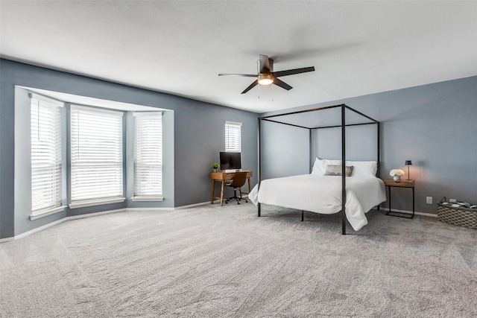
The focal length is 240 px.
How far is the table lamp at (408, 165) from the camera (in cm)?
434.4
